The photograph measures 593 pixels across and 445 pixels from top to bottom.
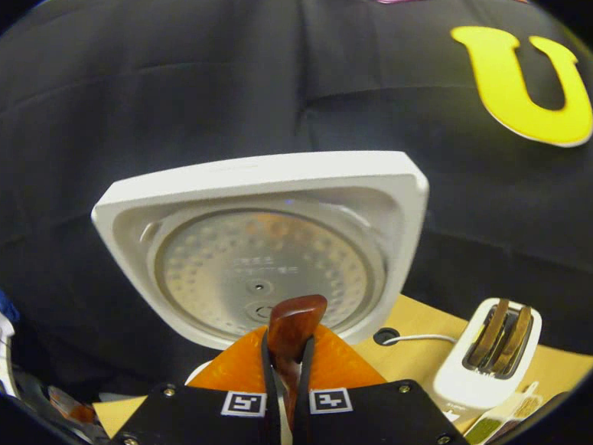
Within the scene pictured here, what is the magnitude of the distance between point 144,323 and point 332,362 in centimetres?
77.5

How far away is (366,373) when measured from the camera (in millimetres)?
84

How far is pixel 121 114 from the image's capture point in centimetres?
48.6

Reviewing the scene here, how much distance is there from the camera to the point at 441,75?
381 mm

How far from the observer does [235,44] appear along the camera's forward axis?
540mm

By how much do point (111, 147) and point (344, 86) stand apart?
25.55 inches

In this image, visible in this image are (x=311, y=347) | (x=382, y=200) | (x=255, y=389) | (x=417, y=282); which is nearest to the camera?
(x=255, y=389)

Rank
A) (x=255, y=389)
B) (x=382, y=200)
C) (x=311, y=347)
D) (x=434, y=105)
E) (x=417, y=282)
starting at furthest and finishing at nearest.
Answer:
1. (x=417, y=282)
2. (x=434, y=105)
3. (x=382, y=200)
4. (x=311, y=347)
5. (x=255, y=389)

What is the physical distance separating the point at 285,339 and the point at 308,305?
23 mm

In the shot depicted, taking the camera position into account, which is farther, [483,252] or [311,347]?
[483,252]

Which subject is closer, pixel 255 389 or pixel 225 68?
pixel 255 389

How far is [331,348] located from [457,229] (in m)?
0.512

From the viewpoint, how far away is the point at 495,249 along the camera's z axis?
1.388 ft

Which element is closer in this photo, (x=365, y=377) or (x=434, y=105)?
(x=365, y=377)

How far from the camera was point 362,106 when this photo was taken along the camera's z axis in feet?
1.713

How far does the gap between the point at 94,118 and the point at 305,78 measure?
23.99 inches

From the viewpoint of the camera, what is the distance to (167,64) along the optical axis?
0.490m

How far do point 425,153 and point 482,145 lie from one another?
0.140 metres

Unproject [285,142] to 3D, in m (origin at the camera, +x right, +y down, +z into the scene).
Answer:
(-0.031, -0.258, 0.673)

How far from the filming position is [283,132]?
657 mm

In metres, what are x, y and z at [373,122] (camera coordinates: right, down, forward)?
(0.185, -0.265, 0.521)

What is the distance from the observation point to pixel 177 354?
0.591 meters

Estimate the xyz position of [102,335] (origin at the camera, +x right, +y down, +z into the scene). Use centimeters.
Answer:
(-61.4, 41.6, 52.6)
